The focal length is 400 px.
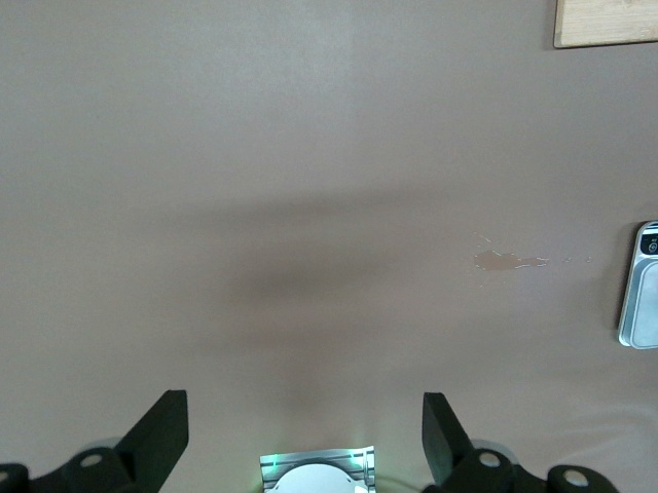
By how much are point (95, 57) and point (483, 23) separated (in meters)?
0.464

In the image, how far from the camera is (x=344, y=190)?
1.758ft

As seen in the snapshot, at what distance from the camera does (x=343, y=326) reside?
605 millimetres

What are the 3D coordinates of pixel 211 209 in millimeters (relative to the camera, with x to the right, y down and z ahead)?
(-162, -56, 532)

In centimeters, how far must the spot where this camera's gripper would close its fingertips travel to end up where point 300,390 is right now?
50.5

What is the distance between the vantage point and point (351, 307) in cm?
59.6

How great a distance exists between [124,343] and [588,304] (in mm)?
715

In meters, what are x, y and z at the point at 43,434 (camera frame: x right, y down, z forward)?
(-0.465, 0.297, 0.637)

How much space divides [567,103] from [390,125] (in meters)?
0.235

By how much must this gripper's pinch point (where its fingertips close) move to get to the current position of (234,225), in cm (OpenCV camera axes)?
(-12.2, -9.7, 37.7)

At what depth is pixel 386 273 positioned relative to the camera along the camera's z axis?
581mm

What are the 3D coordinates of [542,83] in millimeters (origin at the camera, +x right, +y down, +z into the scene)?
(269, -215, 506)

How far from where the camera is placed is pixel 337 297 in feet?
1.929

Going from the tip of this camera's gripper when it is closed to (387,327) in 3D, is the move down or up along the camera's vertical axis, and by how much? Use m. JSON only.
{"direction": "down", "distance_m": 0.054}

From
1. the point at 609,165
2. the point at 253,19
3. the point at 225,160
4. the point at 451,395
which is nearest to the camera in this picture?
the point at 253,19

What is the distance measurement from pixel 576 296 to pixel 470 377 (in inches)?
8.22

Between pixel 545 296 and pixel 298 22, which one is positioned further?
pixel 545 296

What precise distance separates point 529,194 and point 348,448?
0.508 metres

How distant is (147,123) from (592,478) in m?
0.536

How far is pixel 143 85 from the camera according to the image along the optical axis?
0.477 meters

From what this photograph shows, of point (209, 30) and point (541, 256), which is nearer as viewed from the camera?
point (209, 30)

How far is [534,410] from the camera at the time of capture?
0.686m

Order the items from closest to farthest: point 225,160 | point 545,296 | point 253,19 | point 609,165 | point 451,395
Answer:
point 253,19 → point 225,160 → point 609,165 → point 545,296 → point 451,395

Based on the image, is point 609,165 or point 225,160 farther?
point 609,165

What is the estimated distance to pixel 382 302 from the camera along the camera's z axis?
596mm

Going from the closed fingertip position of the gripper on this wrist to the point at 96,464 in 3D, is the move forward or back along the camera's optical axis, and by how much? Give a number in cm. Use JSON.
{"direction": "back", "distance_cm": 6.3}

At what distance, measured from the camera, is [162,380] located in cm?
61.8
